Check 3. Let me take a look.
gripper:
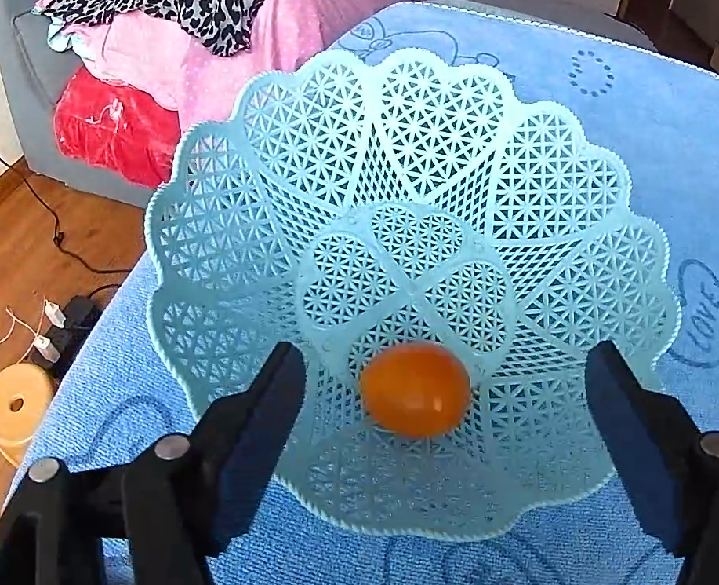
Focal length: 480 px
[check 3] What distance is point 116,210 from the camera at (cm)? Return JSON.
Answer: {"value_cm": 137}
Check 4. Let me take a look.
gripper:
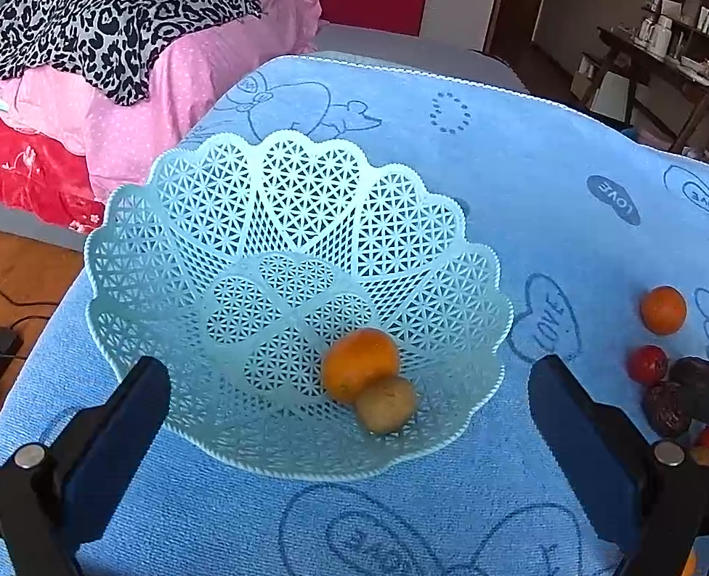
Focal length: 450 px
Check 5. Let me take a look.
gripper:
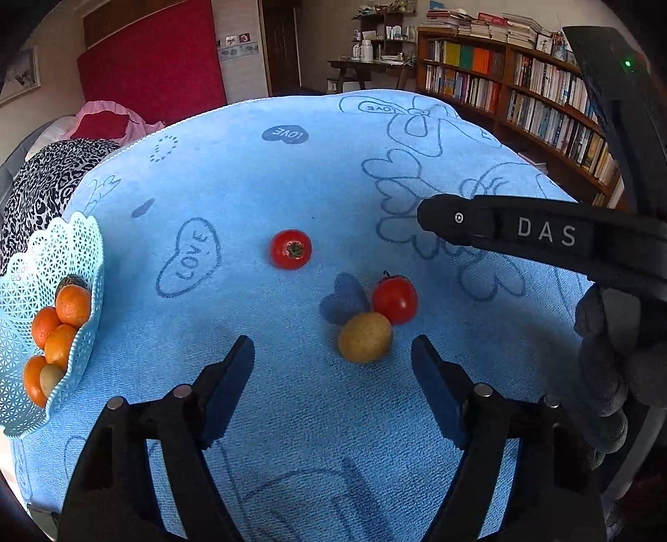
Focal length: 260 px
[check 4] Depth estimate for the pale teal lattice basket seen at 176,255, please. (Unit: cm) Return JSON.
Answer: {"value_cm": 25}
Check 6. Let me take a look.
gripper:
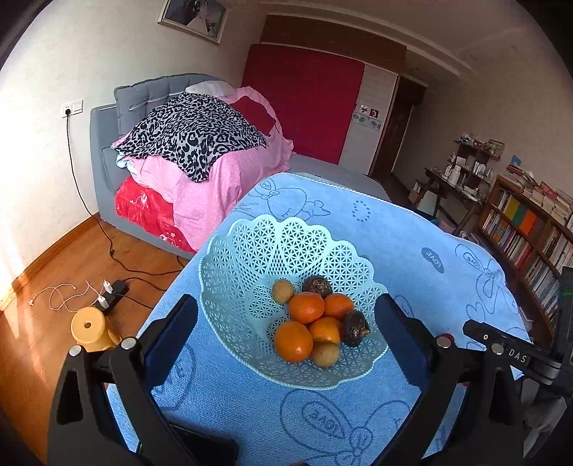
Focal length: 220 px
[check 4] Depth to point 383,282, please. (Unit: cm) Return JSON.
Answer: {"value_cm": 29}
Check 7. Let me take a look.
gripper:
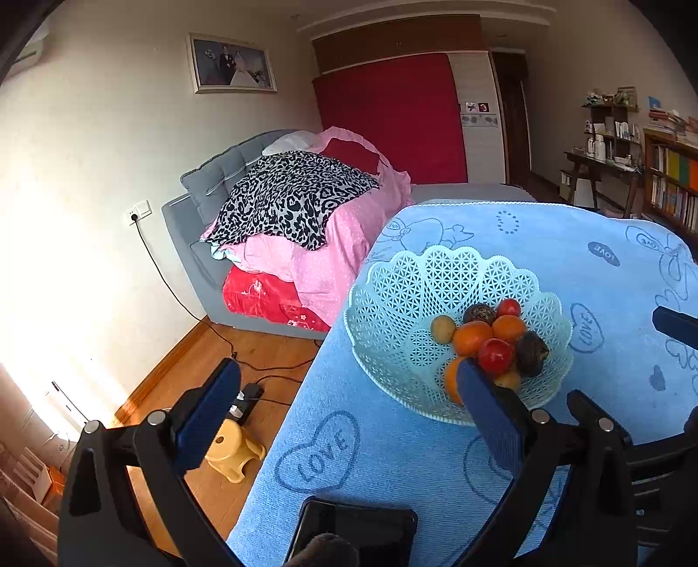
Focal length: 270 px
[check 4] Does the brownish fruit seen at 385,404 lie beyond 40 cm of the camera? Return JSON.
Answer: {"value": false}
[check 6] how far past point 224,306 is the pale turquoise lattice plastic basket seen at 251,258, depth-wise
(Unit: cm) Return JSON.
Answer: {"value_cm": 7}
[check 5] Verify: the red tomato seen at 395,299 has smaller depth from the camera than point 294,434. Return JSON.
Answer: {"value": false}
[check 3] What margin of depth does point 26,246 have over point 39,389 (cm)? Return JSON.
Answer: {"value_cm": 44}
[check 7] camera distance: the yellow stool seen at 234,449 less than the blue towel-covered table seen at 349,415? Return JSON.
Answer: {"value": false}
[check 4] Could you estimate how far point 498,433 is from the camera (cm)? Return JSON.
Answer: {"value_cm": 23}
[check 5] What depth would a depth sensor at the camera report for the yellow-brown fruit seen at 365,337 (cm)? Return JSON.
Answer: {"value_cm": 12}
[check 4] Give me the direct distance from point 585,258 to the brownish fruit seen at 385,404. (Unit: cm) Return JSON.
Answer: {"value_cm": 25}
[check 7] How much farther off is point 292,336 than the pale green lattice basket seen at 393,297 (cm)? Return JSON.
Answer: {"value_cm": 116}
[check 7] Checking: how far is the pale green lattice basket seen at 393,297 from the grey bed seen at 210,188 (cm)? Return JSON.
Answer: {"value_cm": 152}
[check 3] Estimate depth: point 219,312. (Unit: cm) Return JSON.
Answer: {"value_cm": 19}
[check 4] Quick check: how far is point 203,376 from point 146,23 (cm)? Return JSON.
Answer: {"value_cm": 100}
